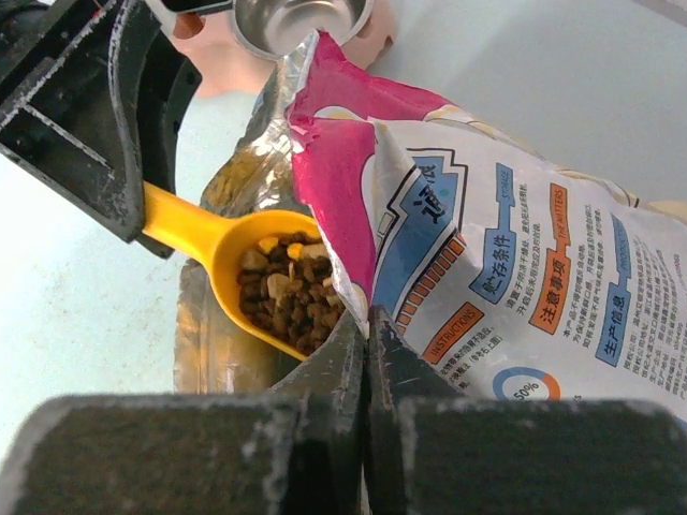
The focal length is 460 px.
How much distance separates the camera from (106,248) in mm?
438

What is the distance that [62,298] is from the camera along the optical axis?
0.43 meters

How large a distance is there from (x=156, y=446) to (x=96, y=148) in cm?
22.8

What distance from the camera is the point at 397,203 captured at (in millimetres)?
157

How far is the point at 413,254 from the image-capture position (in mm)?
161

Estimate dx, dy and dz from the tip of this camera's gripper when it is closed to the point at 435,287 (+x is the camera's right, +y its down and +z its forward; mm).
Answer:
(26, -8, 15)

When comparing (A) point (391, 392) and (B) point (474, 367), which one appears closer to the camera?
(A) point (391, 392)

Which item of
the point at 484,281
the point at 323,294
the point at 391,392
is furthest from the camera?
the point at 323,294

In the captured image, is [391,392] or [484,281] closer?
[391,392]

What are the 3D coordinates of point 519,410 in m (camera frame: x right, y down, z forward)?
(0.013, 0.011, 0.033)

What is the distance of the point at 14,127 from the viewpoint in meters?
0.22

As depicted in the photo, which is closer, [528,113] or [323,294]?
[323,294]

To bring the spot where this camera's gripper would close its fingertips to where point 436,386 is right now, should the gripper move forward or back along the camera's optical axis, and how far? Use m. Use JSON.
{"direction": "back", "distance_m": 0.066}

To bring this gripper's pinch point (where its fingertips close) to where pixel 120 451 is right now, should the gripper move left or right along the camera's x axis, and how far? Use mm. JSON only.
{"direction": "left", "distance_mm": 23}

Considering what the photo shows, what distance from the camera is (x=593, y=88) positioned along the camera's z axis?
1.312ft

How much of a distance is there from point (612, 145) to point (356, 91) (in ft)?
1.03

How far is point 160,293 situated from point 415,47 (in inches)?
12.97

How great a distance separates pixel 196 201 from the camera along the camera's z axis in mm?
434

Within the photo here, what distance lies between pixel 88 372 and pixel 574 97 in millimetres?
491

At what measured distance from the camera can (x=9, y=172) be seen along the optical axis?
0.48m

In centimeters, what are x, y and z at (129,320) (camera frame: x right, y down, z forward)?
(-18.8, 5.5, 41.5)

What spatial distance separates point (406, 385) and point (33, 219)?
0.49 meters

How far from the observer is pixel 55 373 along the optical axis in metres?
0.41

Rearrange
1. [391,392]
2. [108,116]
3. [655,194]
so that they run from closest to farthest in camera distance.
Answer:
[391,392] < [108,116] < [655,194]

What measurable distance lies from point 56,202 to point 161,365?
201 mm

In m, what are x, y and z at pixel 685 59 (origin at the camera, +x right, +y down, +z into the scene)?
(0.306, -0.177, 0.393)

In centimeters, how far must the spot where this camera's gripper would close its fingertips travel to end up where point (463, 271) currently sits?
4.1
